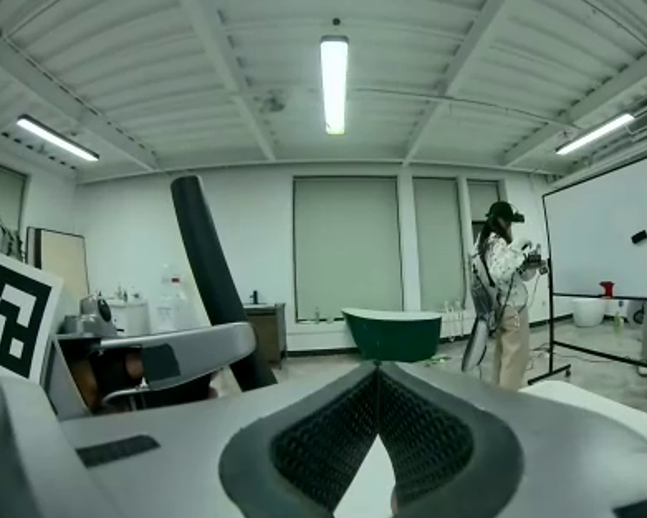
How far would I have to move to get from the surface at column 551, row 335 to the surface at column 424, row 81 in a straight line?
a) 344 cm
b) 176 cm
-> a
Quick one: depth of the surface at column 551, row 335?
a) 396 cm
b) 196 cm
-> b
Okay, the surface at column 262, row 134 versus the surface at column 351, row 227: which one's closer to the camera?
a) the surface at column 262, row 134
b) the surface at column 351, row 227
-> a
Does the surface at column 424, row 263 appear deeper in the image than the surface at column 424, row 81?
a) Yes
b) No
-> a
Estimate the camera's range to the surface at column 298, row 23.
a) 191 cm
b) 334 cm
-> a
